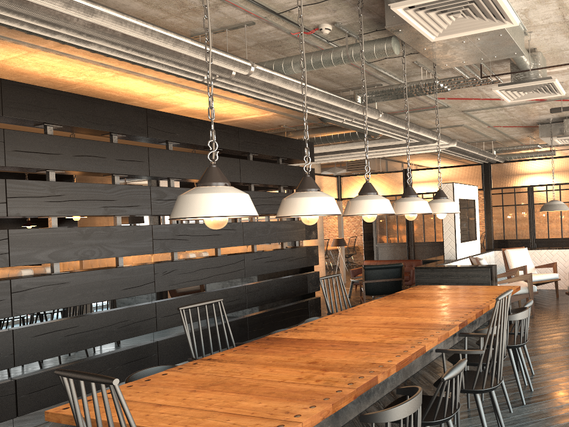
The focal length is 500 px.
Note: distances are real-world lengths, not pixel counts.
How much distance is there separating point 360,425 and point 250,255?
324 centimetres

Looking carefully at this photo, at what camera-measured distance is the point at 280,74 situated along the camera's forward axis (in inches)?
174

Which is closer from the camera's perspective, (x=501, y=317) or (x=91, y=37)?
(x=501, y=317)

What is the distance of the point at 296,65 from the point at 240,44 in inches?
21.8

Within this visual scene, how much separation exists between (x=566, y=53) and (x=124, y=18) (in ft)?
12.3

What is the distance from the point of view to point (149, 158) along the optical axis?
563cm

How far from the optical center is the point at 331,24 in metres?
4.10

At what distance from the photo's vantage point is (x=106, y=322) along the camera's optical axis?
17.1 ft

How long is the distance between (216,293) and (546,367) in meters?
3.72

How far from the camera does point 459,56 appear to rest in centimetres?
397

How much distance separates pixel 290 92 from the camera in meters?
4.81

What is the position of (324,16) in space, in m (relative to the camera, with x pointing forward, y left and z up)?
(3.96, -0.30, 1.51)

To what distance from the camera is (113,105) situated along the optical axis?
17.6 feet

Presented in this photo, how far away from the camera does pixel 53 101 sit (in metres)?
4.98

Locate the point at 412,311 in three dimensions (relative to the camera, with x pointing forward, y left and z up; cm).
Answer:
(380, -97, -77)

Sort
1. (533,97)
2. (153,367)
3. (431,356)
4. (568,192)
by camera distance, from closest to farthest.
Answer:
(431,356) → (153,367) → (533,97) → (568,192)

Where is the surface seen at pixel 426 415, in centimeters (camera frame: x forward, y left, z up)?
(246, -70, -104)

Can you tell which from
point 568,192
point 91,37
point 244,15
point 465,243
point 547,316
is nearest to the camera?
point 91,37

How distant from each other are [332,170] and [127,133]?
8492 millimetres

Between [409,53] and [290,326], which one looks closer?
[409,53]

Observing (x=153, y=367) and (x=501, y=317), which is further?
(x=153, y=367)

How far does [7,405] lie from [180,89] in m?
3.42

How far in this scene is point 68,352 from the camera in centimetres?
495
